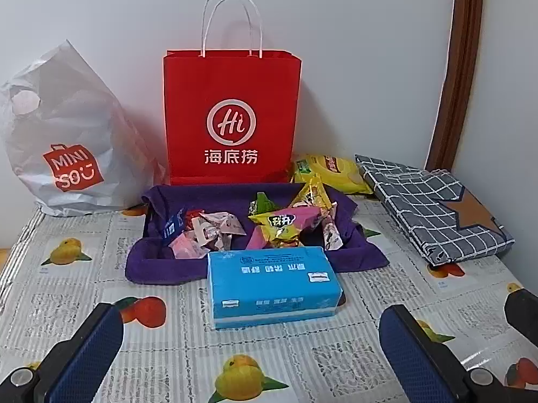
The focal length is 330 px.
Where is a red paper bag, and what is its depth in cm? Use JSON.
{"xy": [232, 115], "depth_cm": 54.8}
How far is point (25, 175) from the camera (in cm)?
49.9
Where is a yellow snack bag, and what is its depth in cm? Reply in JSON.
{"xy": [329, 171], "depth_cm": 67.8}
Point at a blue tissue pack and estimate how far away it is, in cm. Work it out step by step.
Pixel: (270, 285)
Endpoints: (209, 291), (338, 280)
Size in pixels = √((338 − 209)² + (291 − 280)²) = 129 px
True size ≈ 15.5 cm
Distance = focal length × true size / size in pixels = 330 × 15.5 / 129 = 39.7 cm
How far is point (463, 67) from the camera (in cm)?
64.1
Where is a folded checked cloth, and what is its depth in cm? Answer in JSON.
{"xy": [435, 212], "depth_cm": 61.6}
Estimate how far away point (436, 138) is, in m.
0.77
